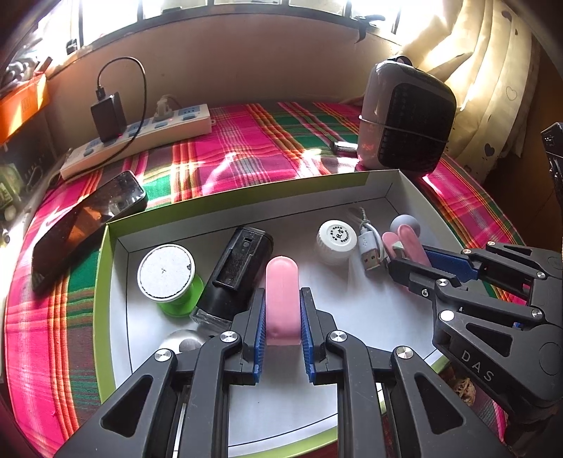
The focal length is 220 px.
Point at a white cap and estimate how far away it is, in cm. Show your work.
Location: (337, 239)
Endpoints: (323, 260), (346, 223)
Apparent size = √((346 - 323)² + (260 - 223)²) = 44 px
Actual size ≈ 3.0 cm
Distance = focal length · actual size / apparent size = 220 · 3.0 / 44 = 15.0 cm
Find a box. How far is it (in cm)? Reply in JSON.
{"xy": [370, 307], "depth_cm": 13.0}
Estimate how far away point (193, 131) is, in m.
0.248
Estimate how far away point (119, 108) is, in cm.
20.3
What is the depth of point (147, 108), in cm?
30.9
